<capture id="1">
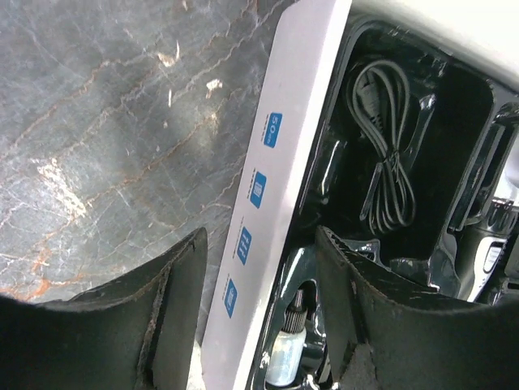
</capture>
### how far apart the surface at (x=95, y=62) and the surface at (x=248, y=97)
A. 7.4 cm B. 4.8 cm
A

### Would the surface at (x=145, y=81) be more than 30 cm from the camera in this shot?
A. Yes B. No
B

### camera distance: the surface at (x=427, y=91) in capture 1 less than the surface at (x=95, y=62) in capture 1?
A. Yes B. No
B

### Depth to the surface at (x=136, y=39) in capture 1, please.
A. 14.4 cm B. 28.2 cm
A

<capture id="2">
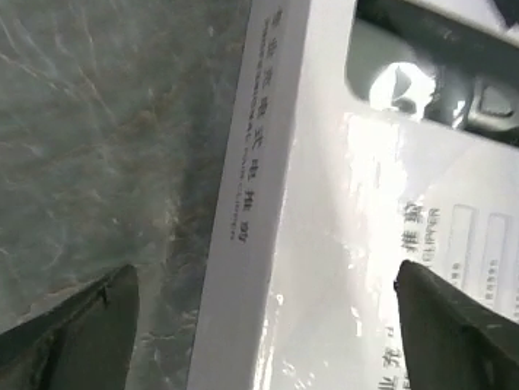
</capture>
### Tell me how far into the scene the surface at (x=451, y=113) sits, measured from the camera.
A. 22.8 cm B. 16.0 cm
A

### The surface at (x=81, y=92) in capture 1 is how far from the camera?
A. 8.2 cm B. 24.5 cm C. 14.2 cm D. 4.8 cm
C

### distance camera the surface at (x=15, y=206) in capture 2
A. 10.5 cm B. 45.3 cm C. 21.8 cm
C

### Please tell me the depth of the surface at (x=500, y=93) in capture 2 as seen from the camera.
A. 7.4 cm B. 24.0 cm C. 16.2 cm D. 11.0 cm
B

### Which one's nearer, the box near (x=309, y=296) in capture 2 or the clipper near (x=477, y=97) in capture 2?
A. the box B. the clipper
A

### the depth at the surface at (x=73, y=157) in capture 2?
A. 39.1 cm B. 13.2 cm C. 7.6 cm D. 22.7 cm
D

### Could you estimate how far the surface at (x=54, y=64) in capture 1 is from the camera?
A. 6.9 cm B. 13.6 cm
B

